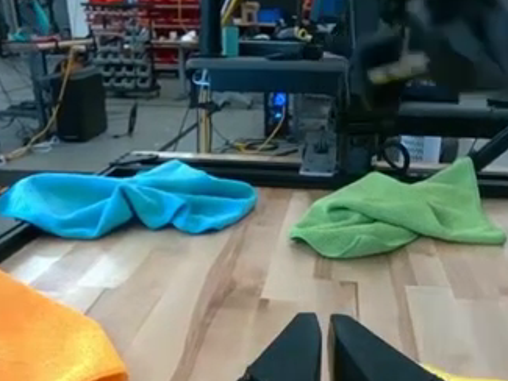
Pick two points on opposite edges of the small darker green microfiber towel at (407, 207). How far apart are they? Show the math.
Real size ~ 18.3 cm
Opposite edges: (302, 217), (481, 201)
Size in pixels = sqrt((481 - 302)**2 + (217 - 201)**2) = 180 px
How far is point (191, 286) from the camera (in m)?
0.379
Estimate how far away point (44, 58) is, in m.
3.317
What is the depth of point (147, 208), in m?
0.478
